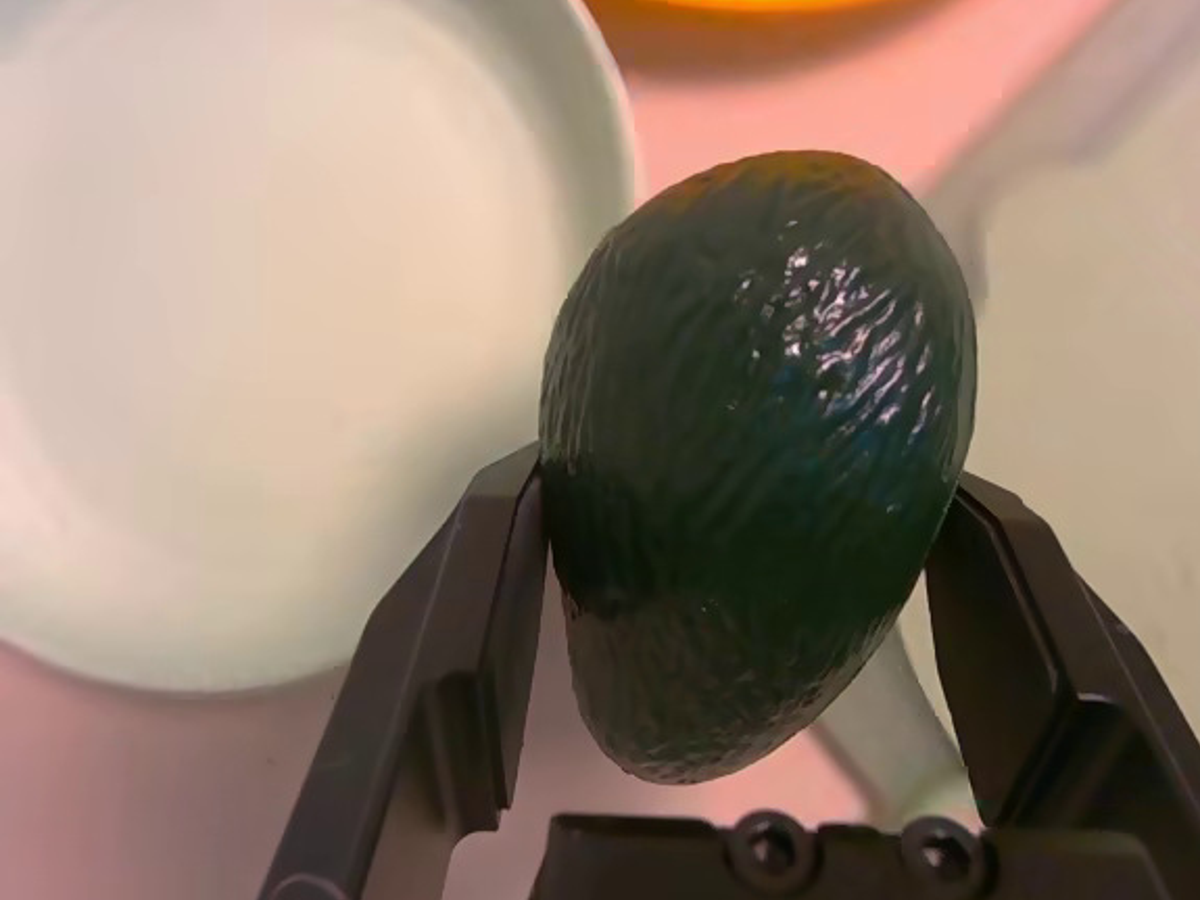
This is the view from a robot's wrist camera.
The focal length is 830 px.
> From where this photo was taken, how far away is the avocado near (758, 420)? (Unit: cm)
I'd estimate 9.2 cm.
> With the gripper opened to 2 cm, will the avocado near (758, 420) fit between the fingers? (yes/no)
No
